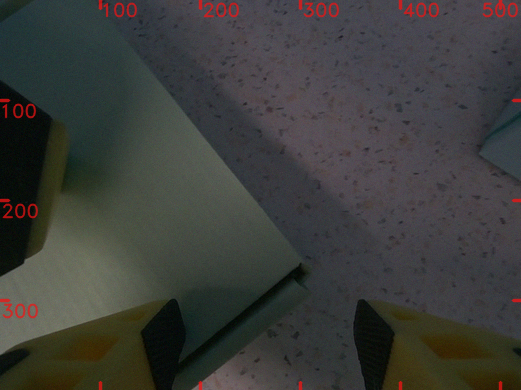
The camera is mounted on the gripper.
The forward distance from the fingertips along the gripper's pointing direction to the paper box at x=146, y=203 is 0.023 m.
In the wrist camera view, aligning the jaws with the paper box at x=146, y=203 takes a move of 0.039 m left and 0.025 m up.
